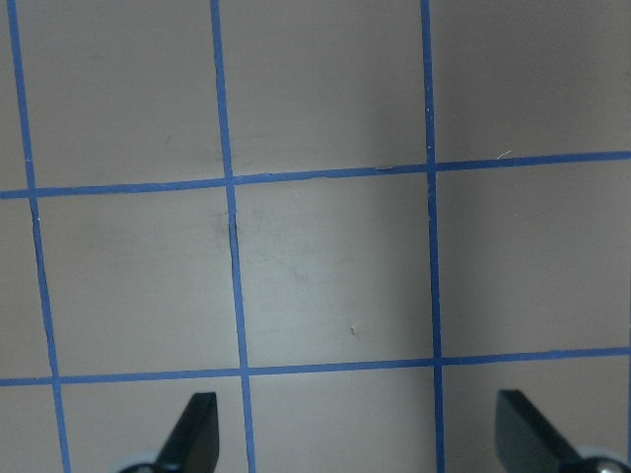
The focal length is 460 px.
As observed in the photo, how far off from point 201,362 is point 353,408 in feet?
0.651

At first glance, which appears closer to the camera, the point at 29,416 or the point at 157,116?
the point at 157,116

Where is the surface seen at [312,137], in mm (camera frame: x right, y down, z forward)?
(-9, -116, 538)

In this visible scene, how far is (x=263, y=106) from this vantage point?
0.535 meters

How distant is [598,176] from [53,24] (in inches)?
26.13

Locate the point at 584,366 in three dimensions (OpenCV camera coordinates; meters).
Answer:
(0.325, 0.161, 0.560)

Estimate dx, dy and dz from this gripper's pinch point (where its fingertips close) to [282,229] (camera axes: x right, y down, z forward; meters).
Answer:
(-0.057, -0.067, 0.389)

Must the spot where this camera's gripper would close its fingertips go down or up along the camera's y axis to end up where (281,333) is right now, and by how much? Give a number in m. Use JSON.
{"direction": "down", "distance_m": 0.062}

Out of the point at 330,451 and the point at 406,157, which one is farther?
the point at 330,451

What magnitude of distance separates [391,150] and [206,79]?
0.232 meters

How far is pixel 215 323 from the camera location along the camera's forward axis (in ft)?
1.848

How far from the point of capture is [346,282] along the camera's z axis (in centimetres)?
55.5

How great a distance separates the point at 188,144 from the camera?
54.1 centimetres

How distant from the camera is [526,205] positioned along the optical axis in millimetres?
541

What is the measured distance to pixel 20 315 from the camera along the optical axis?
0.567 meters

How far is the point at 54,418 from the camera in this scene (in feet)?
1.904

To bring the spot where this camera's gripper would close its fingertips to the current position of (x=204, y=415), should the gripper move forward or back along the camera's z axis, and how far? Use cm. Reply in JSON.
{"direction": "back", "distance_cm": 3.0}

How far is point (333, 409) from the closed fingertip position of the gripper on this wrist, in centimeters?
44.1

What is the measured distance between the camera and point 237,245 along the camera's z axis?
55.3cm

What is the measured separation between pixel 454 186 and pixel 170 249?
0.350 metres

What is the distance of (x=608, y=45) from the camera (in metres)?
0.520

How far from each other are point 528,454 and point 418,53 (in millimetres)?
488

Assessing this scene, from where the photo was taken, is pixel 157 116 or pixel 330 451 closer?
pixel 157 116

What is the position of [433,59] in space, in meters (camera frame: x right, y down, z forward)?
(0.131, -0.203, 0.526)

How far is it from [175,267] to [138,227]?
6.6 centimetres
